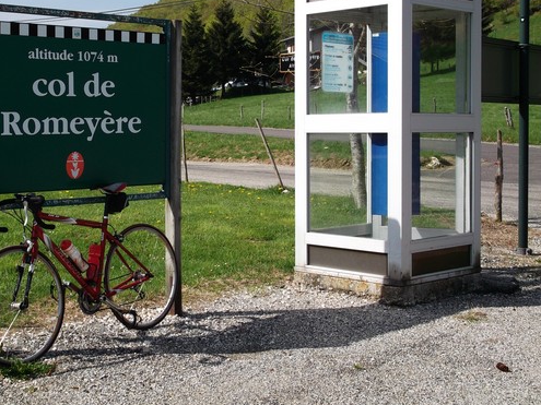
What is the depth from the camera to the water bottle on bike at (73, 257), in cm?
577.0
